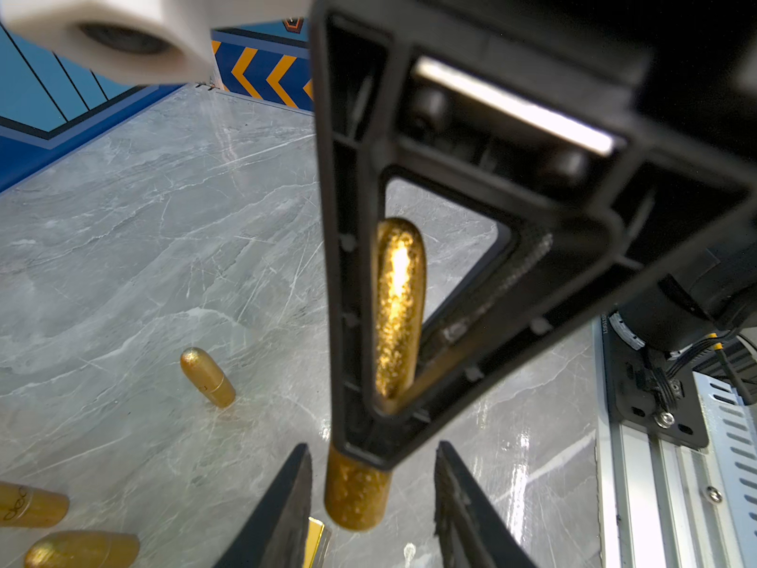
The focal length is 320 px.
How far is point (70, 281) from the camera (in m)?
0.33
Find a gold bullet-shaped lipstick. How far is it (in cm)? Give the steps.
Pixel: (7, 511)
Endpoints: (0, 525), (4, 481)
Span in pixels = sqrt((4 - 0)^2 + (525 - 481)^2) = 44 px
Physical span: about 2.4 cm
Depth = focal length * physical span / span in pixels = 320 * 2.4 / 44 = 17.5 cm
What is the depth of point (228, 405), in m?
0.26
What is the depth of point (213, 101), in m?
0.56
